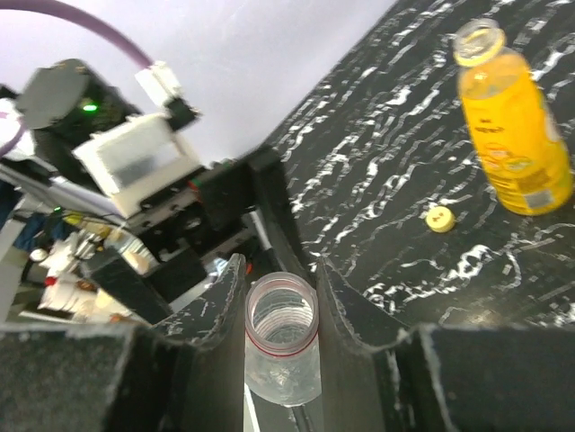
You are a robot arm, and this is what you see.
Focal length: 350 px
[request] Would taping a card over the left half of the image leave the orange juice bottle at (519, 146) mostly uncovered? Format: JSON
[reply] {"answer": "yes"}
[request] With two side-by-side cameras at this spot, which would have the bigger pixel offset between views: the yellow cap at (440, 218) or the orange juice bottle at (519, 146)? Format: JSON
[reply] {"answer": "the orange juice bottle"}
[request] If you stood in front of the camera, facing it, which way, left or right, would you turn your head to look straight at the yellow cap at (440, 218)? Format: JSON
[reply] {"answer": "left"}
[request] Would it be wrong to call the yellow cap at (440, 218) the larger one compared with the orange juice bottle at (519, 146)? Format: JSON
[reply] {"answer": "yes"}
[request] If the left arm grips the orange juice bottle at (519, 146) across its width and the right arm grips the yellow cap at (440, 218) the same way, which arm's gripper is open narrower, left arm or right arm? Format: JSON
[reply] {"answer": "right arm"}
[request] If you set aside whichever of the orange juice bottle at (519, 146) and the yellow cap at (440, 218) is farther from the camera, is the orange juice bottle at (519, 146) what remains? Format: JSON
[reply] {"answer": "yes"}
